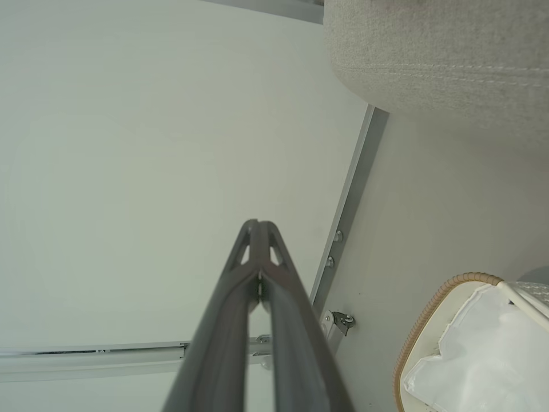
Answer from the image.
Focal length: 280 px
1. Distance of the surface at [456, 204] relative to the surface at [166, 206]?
62.2 cm
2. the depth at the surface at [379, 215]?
75.6 cm
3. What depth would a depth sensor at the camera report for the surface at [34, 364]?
75.4 cm
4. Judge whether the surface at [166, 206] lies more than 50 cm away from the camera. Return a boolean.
true
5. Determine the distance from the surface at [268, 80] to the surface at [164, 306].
69.6 cm
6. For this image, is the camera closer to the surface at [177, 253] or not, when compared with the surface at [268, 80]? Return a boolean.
false
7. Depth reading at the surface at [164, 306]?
82.5 cm
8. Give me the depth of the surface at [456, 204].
54.9 cm
